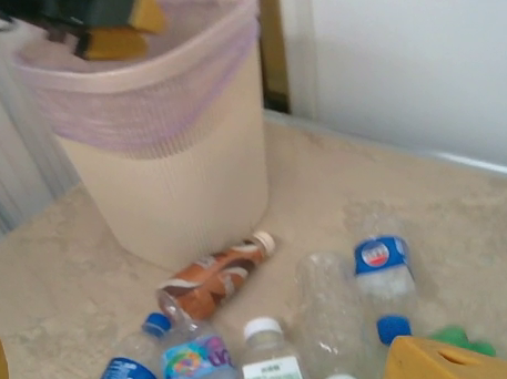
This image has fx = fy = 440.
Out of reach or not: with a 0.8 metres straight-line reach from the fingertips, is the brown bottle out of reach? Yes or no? No
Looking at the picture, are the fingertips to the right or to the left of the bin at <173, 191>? Right
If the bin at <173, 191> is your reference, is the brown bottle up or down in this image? Down
